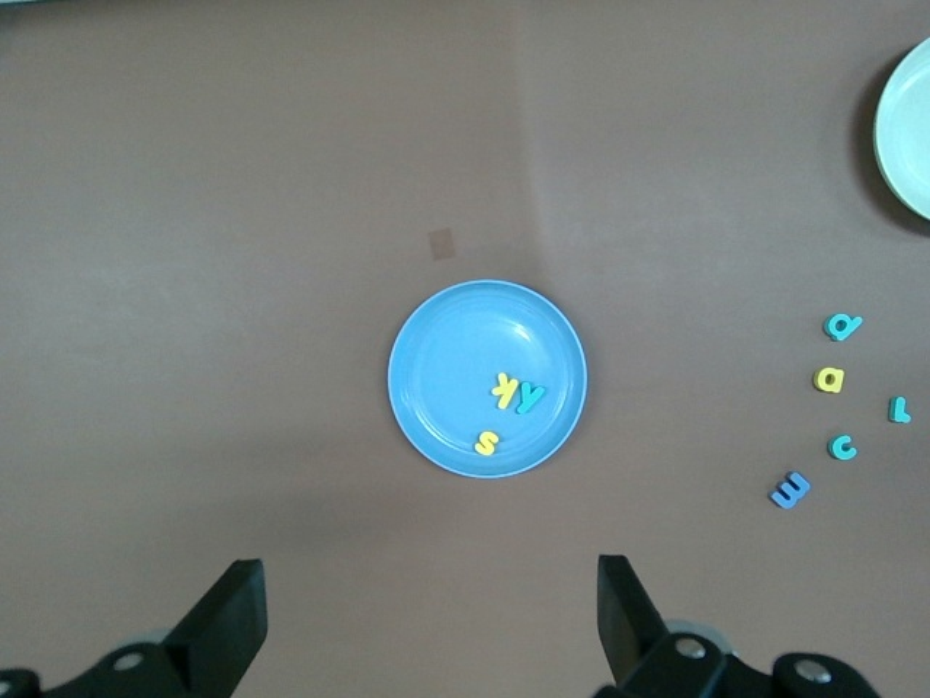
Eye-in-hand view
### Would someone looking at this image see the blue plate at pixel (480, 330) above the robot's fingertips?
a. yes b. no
a

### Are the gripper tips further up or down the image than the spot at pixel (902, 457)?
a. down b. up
a

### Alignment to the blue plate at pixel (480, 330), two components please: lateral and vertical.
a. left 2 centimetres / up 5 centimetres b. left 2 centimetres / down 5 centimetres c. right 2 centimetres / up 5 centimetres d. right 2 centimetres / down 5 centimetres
c

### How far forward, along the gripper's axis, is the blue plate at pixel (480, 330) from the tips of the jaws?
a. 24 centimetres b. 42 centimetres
b

